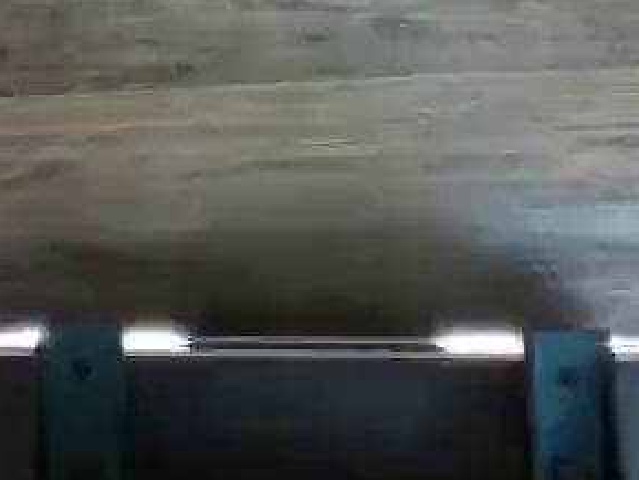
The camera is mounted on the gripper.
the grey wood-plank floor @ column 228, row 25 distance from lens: 98.0 cm.
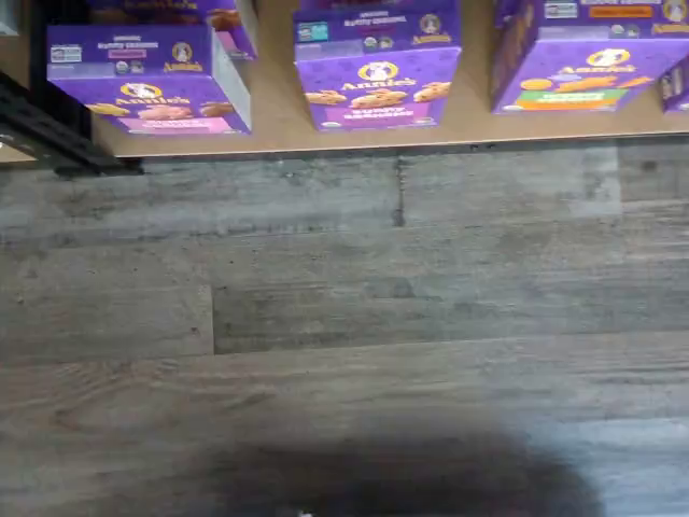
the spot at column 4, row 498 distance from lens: 78.3 cm.
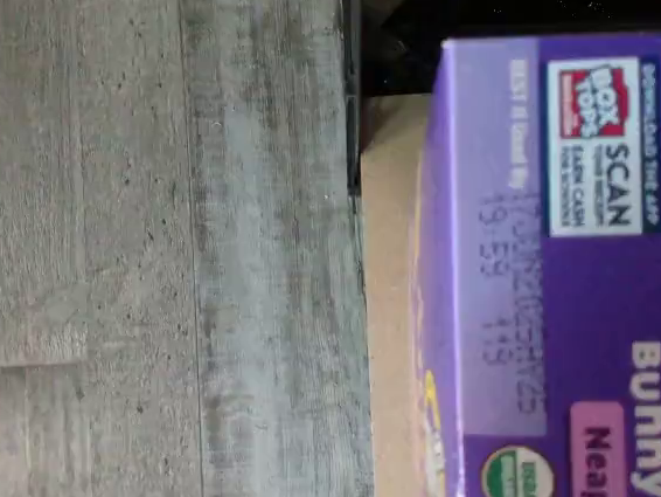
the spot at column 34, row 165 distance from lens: 38.0 cm.
